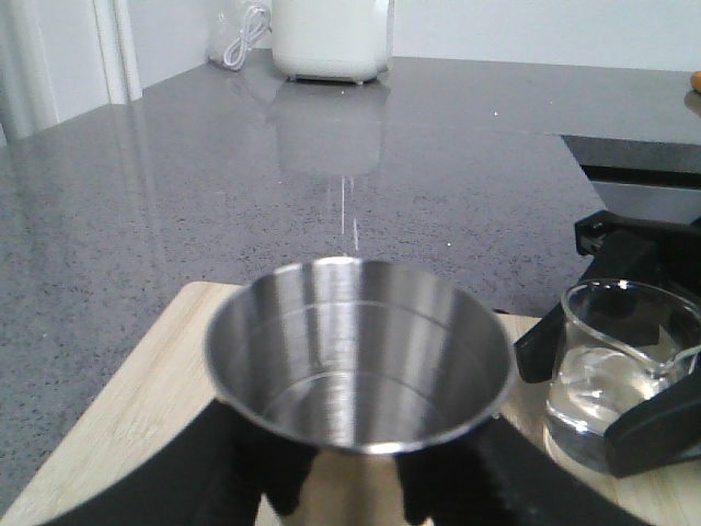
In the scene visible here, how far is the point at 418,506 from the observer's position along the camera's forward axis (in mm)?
84

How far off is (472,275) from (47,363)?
0.268 m

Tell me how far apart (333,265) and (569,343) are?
11.5cm

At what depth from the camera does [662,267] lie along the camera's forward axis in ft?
0.774

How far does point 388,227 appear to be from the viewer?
449 mm

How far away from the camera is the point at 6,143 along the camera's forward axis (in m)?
0.598

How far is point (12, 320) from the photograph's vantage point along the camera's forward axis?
0.313 meters

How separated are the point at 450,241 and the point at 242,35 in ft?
2.383

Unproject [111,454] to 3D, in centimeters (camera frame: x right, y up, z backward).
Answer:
(-9.3, -8.3, -21.1)

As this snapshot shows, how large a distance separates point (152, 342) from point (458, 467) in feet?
0.725

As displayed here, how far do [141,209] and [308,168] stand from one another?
177 millimetres

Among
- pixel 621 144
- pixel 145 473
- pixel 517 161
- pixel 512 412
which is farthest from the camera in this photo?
pixel 621 144

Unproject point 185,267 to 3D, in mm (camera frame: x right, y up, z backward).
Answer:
(-115, -18, -375)

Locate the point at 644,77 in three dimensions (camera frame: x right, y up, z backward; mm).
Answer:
(600, 335, -1116)

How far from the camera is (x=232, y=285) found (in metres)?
0.323

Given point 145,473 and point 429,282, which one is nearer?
point 145,473

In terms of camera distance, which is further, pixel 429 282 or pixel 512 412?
pixel 512 412

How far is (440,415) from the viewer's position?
0.119 m

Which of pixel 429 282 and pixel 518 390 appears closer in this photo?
pixel 429 282

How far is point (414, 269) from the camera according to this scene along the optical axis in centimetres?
12.0

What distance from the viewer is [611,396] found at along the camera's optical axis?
18.8 centimetres

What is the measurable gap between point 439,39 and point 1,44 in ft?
2.818

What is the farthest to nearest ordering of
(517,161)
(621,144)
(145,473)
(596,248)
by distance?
1. (621,144)
2. (517,161)
3. (596,248)
4. (145,473)
